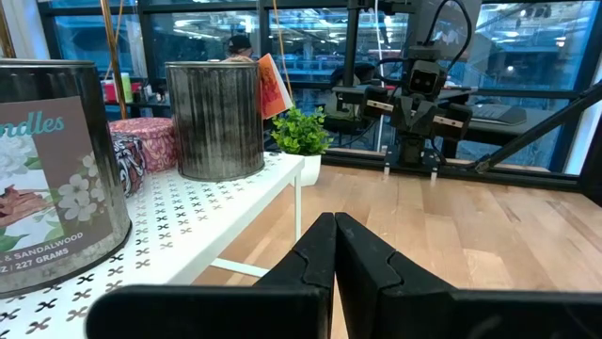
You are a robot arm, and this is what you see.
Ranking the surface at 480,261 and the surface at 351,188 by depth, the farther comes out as the surface at 351,188.
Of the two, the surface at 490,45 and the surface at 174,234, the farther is the surface at 490,45.
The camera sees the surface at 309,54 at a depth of three hundred thirty-three centimetres.
